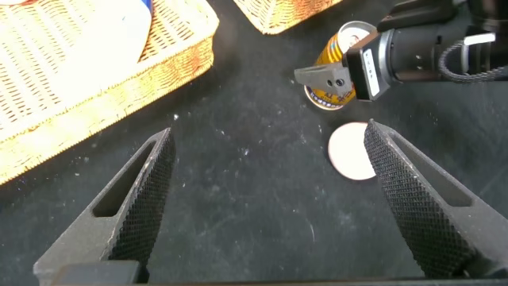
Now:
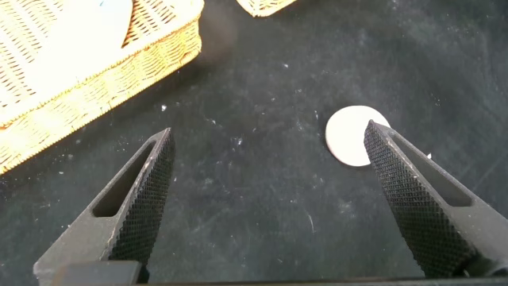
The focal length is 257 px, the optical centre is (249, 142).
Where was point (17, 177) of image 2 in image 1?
[36, 177]
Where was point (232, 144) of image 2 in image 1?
[239, 154]
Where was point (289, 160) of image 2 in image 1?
[293, 172]
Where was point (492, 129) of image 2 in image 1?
[488, 150]
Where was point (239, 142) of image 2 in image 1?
[245, 152]
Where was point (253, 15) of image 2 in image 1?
[263, 32]
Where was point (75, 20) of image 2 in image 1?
[98, 32]
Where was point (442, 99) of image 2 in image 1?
[440, 119]
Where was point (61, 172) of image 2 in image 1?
[77, 174]
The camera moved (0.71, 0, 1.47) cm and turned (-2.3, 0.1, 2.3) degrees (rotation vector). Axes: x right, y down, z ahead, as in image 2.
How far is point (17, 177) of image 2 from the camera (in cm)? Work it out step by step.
Match in image 1: (36, 177)
Lens distortion: small
With the camera's turn undone = (36, 177) rotated by (2.3, -0.1, -2.3) degrees = (38, 175)
Shift in x = 38 - 17 = 21 px
Pixels from centre = 38 - 249 = -211 px
Depth = (focal length * move right - pixels from centre * move ahead) / shift = (257 * 0.71 - (-211) * 1.47) / 21 = (182.47 - (-310.17)) / 21 = 492.64 / 21 = 23.5 cm
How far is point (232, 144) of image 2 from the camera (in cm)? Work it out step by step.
Match in image 1: (239, 154)
Lens distortion: small
With the camera's turn undone = (239, 154) rotated by (2.3, -0.1, -2.3) degrees = (239, 144)
Shift in x = 239 - 232 = 7 px, too small to triangulate
Estimated depth ~ 28.4 cm
